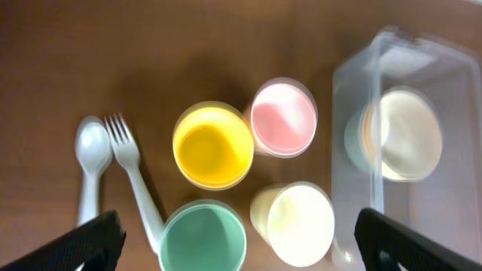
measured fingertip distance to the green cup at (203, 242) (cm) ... 20.7
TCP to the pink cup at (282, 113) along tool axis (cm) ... 20.5
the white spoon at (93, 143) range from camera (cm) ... 26.3
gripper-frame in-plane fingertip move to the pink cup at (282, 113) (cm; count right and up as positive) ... (4.8, -3.2)
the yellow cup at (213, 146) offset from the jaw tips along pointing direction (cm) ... 19.7
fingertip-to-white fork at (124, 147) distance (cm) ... 22.3
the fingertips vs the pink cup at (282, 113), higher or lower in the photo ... lower
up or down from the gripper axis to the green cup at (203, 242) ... down
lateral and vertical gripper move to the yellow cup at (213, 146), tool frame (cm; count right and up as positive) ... (-3.5, -7.3)
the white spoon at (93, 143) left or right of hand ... left
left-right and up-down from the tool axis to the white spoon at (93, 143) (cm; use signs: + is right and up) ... (-16.1, -5.0)
